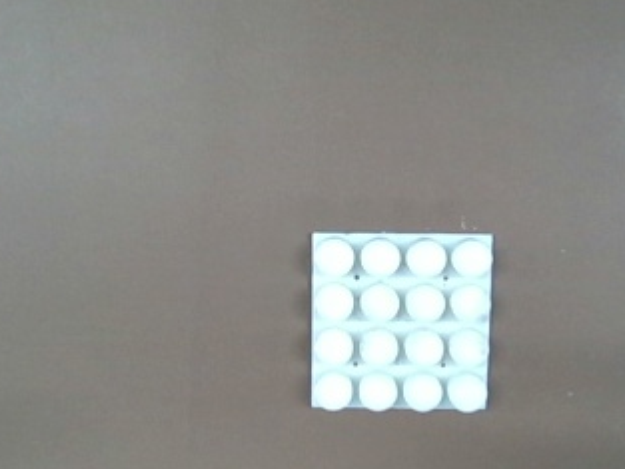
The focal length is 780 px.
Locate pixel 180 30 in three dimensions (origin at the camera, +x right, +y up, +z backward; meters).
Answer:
(-0.092, 0.141, -0.549)

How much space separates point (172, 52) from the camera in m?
0.550

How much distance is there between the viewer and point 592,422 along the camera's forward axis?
0.554 m

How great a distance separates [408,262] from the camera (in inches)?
21.19

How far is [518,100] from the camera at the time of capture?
1.779ft

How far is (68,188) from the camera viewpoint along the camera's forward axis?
559 mm

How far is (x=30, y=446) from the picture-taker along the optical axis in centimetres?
57.2

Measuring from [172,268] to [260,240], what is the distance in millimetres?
67

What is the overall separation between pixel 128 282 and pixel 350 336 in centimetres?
16.5

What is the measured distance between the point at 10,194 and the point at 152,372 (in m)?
0.164

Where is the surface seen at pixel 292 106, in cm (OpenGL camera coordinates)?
(-1.4, 8.9, -54.9)

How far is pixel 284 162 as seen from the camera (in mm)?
552

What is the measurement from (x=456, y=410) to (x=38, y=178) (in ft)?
1.131

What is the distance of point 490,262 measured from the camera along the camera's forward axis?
538 millimetres

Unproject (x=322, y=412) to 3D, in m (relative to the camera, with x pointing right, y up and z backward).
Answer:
(0.007, -0.131, -0.562)

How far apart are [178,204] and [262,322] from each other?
10.4 cm

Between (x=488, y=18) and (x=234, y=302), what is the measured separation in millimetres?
266

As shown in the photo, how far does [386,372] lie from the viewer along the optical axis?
0.551m
